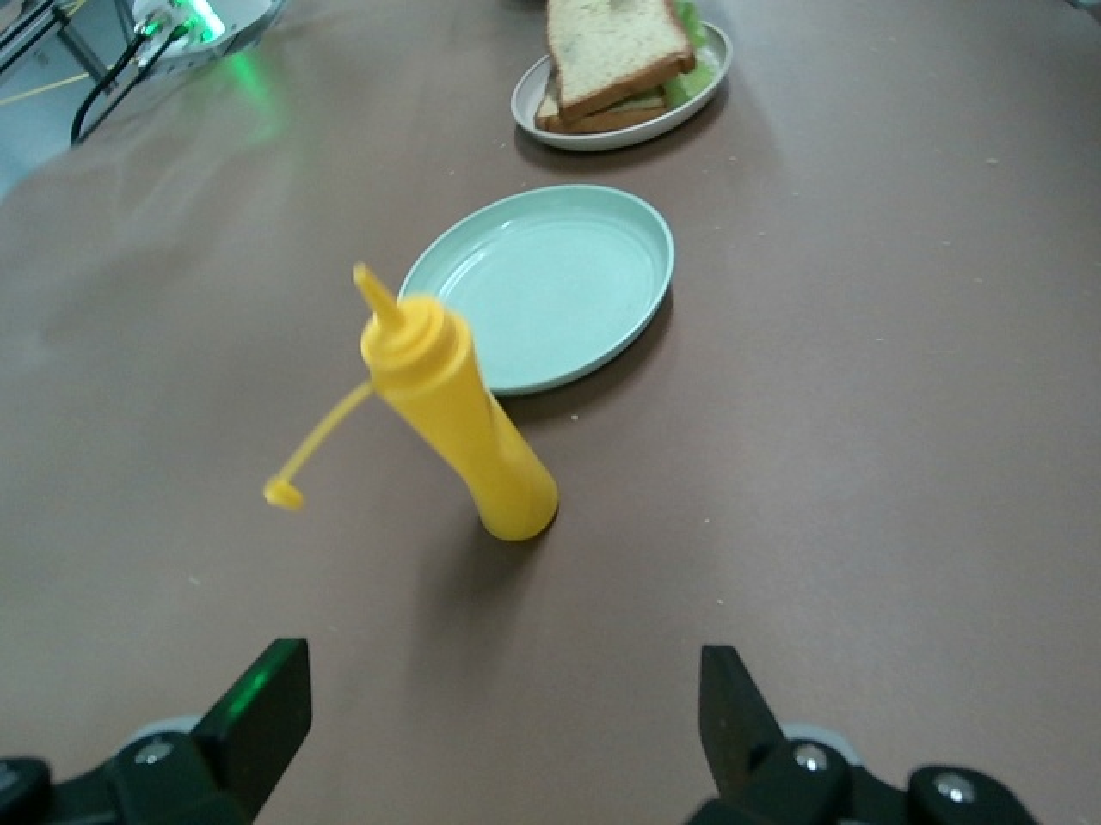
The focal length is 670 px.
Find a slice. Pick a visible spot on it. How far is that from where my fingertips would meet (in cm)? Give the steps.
Where the fingertips would meet: pixel (511, 657), depth ~ 16.4 cm
Slice: pixel (616, 50), depth ~ 57.6 cm
Ahead = object depth - fingertip depth = 57.6 - 16.4 = 41.2 cm
Right of the fingertips ~ 6.5 cm
Down from the fingertips ~ -37.8 cm
Total distance = sqrt(ahead**2 + right**2 + down**2) = sqrt(41.2**2 + 6.5**2 + (-37.8)**2) = 56.3 cm
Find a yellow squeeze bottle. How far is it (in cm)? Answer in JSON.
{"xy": [415, 344], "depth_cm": 25.5}
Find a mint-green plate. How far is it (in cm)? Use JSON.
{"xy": [556, 274], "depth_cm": 47.8}
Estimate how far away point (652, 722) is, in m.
0.29
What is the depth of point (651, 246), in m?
0.46
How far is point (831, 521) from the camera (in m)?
0.32
